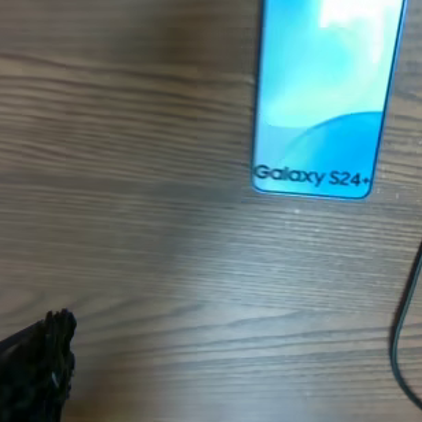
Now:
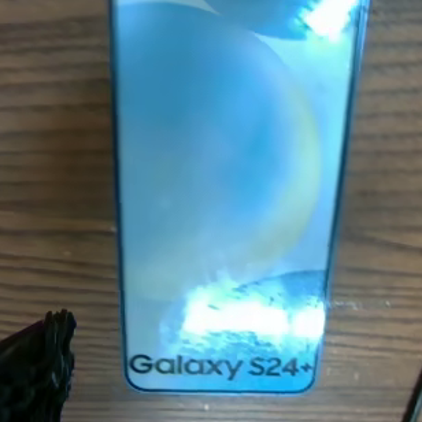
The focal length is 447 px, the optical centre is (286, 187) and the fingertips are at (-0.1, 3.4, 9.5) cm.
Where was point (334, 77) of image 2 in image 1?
out of view
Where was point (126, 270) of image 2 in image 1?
[260, 104]
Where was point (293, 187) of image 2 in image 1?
[367, 53]
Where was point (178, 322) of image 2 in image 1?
[288, 144]
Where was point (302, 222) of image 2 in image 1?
[370, 78]
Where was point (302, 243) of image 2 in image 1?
[369, 91]
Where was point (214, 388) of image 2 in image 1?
[306, 192]
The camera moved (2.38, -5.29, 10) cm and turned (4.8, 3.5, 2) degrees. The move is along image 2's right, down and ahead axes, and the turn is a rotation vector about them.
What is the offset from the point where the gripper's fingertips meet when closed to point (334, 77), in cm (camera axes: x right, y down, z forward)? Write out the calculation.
In image 1: out of view, so can't triangulate
Depth ≈ 13.8 cm
Right of the camera = (x − centre x) × depth / focal length = (334 − 286) × 13.8 / 447 = 1.5 cm
Down from the camera = (y − centre y) × depth / focal length = (77 − 187) × 13.8 / 447 = -3.4 cm
Offset = (right, down, depth) − fingertips = (1.5, -3.4, 13.8) − (-0.1, 3.4, 9.5) = (1.6, -6.8, 4.3) cm
Between the fingers? no
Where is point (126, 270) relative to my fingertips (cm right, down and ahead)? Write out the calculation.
In image 1: (260, 104)
Lens distortion: small
Without the rotation = (260, 104) rotated by (-4.8, -3.5, -2) degrees = (231, 143)
Shift in y = 143 − 270 = -127 px
Pixels from centre = 143 − 187 = -44 px
Depth = (focal length × move down − pixels from centre × move ahead) / shift = (447 × (-5.29) − (-44) × 10) / (-127) = (-2364.63 − (-440)) / (-127) = -1924.63 / (-127) = 15.2 cm
Right of the camera = (x − centre x) × depth / focal length = (126 − 286) × 15.2 / 447 = -5.4 cm
Down from the camera = (y − centre y) × depth / focal length = (270 − 187) × 15.2 / 447 = 2.8 cm
Offset = (right, down, depth) − fingertips = (-5.4, 2.8, 15.2) − (-0.1, 3.4, 9.5) = (-5.3, -0.6, 5.7) cm
Between the fingers? no
